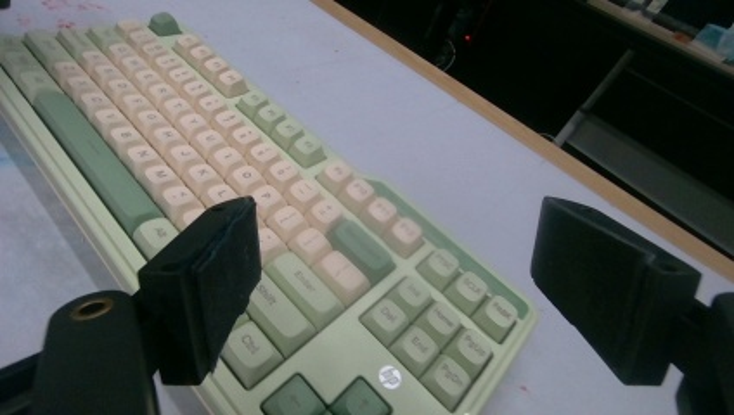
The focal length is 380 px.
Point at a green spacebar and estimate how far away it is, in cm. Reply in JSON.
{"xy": [125, 199], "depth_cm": 18.5}
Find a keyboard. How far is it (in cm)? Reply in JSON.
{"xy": [383, 327], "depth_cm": 17.5}
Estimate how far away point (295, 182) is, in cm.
22.2
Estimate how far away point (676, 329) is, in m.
0.07
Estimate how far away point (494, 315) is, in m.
0.19
